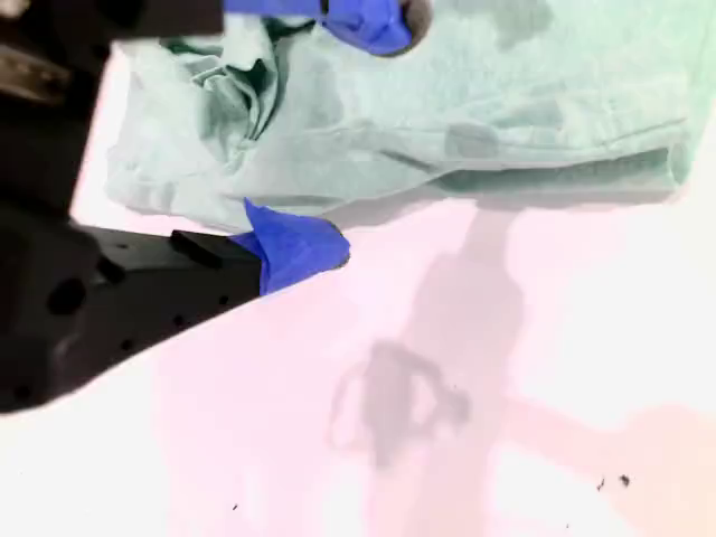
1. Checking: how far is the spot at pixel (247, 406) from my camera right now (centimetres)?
22.9 cm
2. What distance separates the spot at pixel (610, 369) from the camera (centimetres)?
12.2 cm
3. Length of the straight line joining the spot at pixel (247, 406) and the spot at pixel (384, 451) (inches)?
3.4 in
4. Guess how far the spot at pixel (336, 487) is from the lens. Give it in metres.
0.194 m
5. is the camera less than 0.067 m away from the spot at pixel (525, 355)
no
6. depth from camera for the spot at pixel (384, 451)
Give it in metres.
0.176 m
